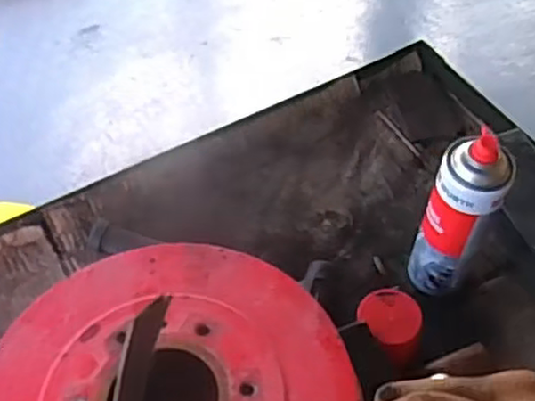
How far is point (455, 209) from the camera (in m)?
0.648
